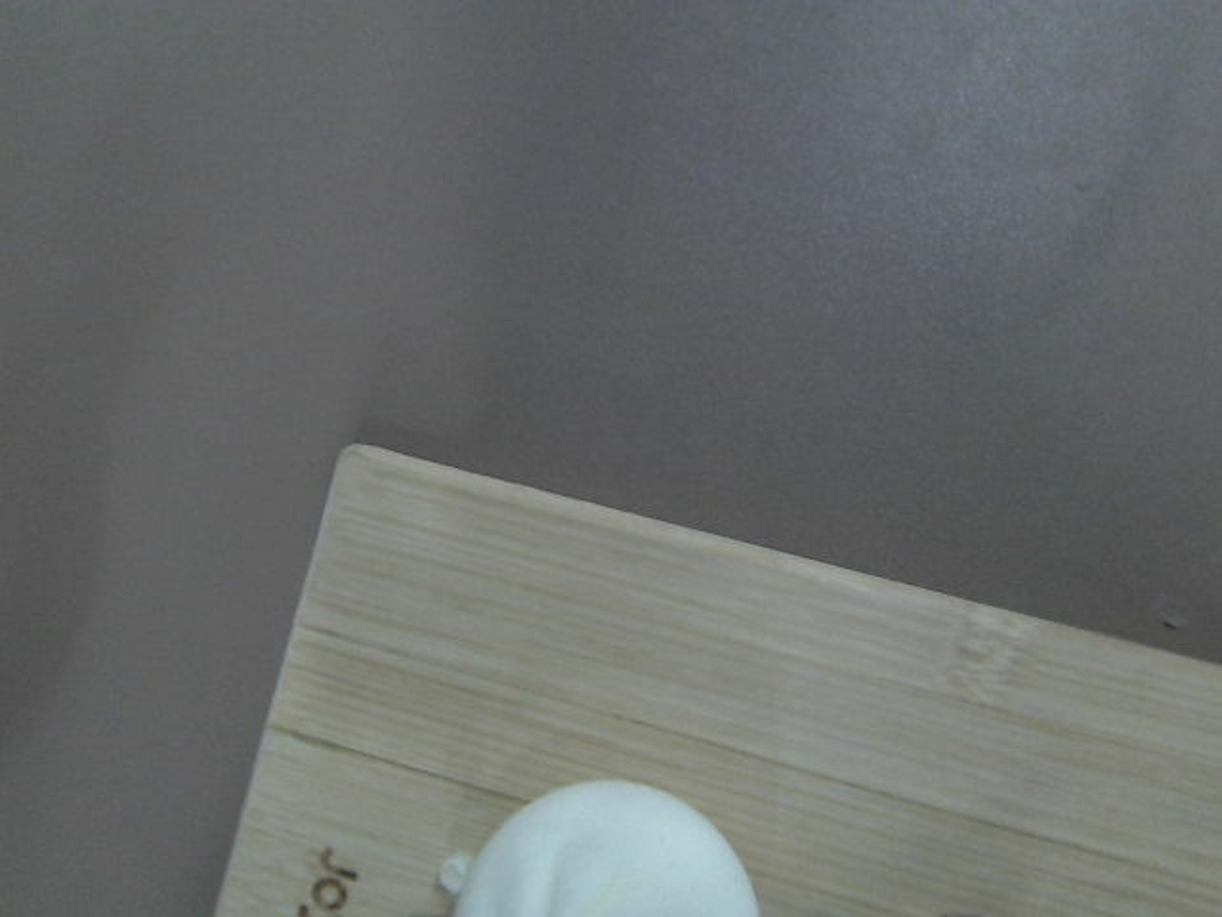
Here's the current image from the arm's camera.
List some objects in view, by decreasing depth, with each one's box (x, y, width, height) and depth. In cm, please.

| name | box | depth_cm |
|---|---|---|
| wooden cutting board | [218, 447, 1004, 470] | 19.2 |
| white dough ball | [445, 781, 313, 136] | 16.0 |

